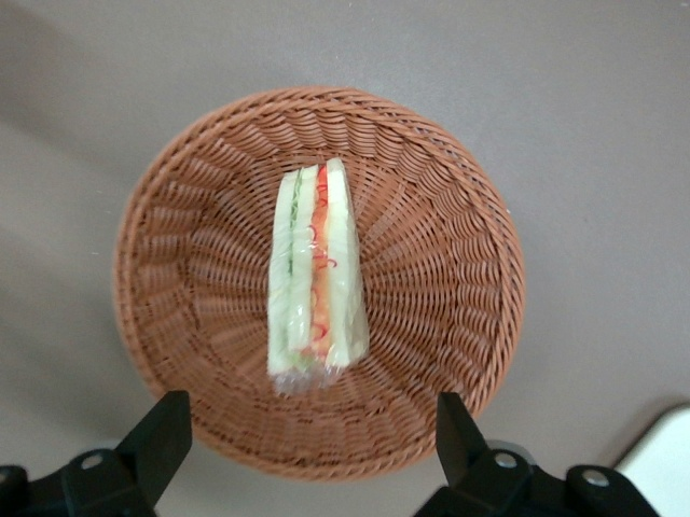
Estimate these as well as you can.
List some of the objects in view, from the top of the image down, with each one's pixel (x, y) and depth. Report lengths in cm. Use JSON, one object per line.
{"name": "brown wicker basket", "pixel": [442, 263], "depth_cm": 32.6}
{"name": "wrapped sandwich", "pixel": [318, 327], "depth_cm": 23.5}
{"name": "white plastic object", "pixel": [658, 464], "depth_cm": 36.9}

